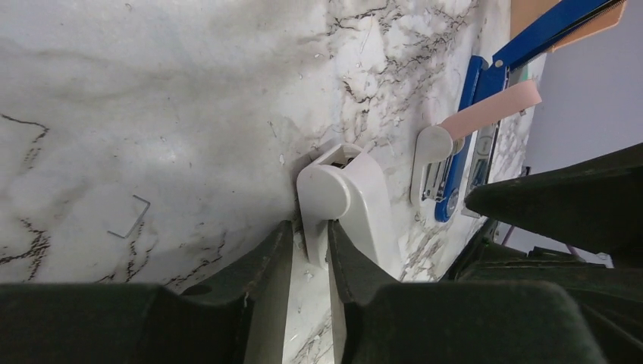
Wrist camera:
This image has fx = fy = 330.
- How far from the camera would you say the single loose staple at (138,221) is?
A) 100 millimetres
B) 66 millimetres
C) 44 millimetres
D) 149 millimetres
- A
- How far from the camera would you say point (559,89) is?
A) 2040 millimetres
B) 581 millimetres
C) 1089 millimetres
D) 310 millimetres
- B
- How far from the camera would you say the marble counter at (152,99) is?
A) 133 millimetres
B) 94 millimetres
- B
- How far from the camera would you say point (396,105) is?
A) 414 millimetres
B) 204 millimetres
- B
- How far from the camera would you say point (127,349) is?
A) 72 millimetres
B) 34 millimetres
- B
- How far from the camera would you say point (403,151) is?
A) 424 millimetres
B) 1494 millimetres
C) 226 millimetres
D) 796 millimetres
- C
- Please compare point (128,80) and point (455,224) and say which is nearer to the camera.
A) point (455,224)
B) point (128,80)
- B
